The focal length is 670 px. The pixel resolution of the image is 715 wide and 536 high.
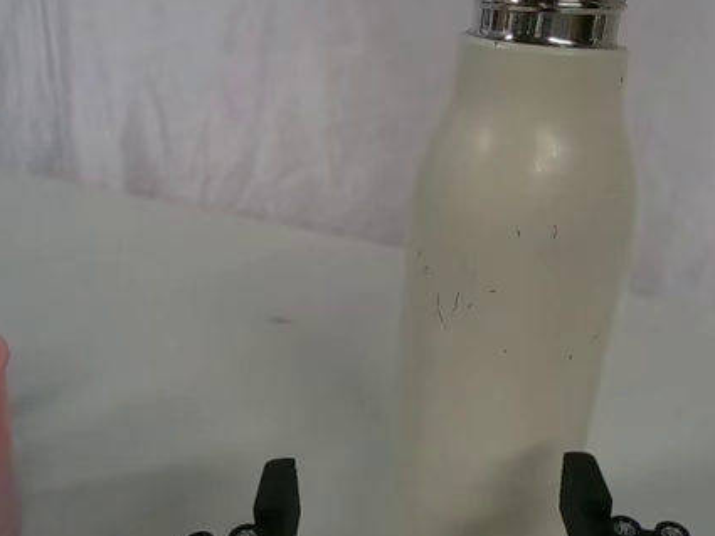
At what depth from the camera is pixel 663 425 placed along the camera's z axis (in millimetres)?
362

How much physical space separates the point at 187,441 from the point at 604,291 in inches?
9.27

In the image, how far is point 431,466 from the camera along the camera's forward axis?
0.682ft

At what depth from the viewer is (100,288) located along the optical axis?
19.81 inches

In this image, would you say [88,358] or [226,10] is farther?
[226,10]

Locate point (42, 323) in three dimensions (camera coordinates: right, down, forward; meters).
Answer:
(-0.206, 0.037, 0.450)

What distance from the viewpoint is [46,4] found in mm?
713

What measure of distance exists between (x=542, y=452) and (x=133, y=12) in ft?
2.089

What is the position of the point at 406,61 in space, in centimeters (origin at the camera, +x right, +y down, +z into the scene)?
(4.4, -18.3, 58.1)

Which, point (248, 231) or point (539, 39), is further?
point (248, 231)

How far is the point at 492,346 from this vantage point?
0.182 m

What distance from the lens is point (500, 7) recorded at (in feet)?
0.550

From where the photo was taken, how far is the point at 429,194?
18.4 centimetres

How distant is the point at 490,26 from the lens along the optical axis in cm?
17.1

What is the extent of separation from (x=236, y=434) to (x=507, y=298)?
0.214 meters

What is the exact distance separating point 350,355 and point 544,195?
274 mm

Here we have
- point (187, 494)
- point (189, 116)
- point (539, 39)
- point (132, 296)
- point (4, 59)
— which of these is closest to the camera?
point (539, 39)

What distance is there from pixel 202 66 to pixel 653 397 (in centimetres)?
51.3

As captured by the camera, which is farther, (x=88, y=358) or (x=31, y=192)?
(x=31, y=192)

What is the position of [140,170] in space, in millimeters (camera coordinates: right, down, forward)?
(-235, -107, 739)

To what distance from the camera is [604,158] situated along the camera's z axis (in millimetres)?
168

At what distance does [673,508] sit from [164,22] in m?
0.613

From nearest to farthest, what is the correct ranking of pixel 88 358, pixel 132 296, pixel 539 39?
pixel 539 39
pixel 88 358
pixel 132 296
